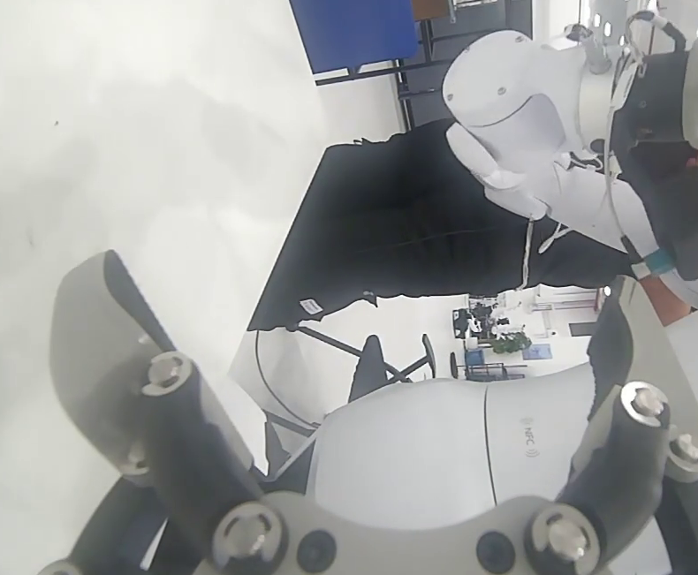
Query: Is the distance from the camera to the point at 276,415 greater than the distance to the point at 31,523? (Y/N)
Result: Y
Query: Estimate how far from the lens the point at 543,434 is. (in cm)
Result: Roughly 38.3 cm
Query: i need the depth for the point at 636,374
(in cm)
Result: Roughly 8.6 cm
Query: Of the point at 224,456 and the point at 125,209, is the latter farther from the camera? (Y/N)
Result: Y
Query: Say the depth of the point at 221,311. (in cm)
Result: Roughly 39.5 cm
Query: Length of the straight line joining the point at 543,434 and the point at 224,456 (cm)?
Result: Roughly 38.3 cm
